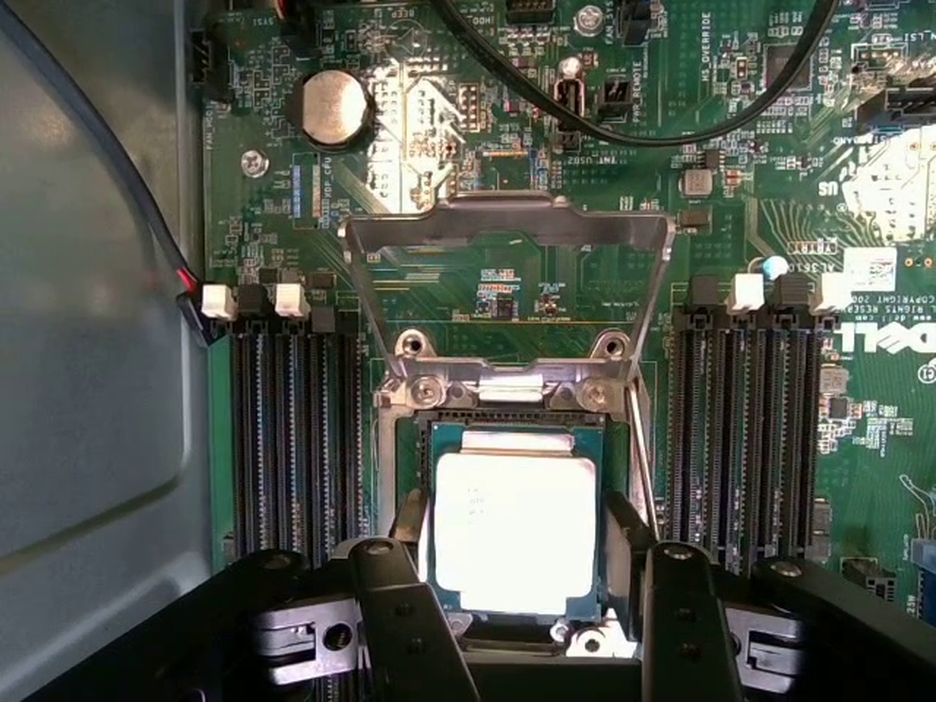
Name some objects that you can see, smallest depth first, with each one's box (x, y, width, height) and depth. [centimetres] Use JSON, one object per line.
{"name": "black cable", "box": [0, 0, 200, 292], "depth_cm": 11.8}
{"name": "black cable", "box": [430, 0, 408, 148], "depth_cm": 13.7}
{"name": "black memory slot", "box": [796, 331, 29, 225], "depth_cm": 15.0}
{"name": "black memory slot", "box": [758, 331, 30, 226], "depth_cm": 15.1}
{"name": "green motherboard", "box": [203, 0, 733, 614], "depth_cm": 15.2}
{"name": "black memory slot", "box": [780, 331, 29, 223], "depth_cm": 15.2}
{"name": "black memory slot", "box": [740, 331, 28, 242], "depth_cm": 15.3}
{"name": "black memory slot", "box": [667, 332, 26, 208], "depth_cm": 15.4}
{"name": "black memory slot", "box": [720, 329, 30, 243], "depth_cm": 15.5}
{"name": "black memory slot", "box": [702, 331, 29, 234], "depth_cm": 15.5}
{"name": "metal CPU socket bracket", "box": [338, 192, 338, 340], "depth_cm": 15.6}
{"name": "black memory slot", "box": [683, 331, 32, 213], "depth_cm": 15.7}
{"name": "black memory slot", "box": [287, 333, 26, 221], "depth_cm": 16.6}
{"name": "black memory slot", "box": [254, 333, 25, 215], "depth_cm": 16.6}
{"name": "black memory slot", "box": [338, 333, 25, 207], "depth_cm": 16.6}
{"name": "black memory slot", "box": [271, 333, 23, 215], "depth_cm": 16.8}
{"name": "black memory slot", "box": [322, 335, 26, 219], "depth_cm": 16.9}
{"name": "black memory slot", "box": [307, 335, 22, 232], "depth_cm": 16.9}
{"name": "black memory slot", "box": [230, 335, 29, 222], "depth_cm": 17.2}

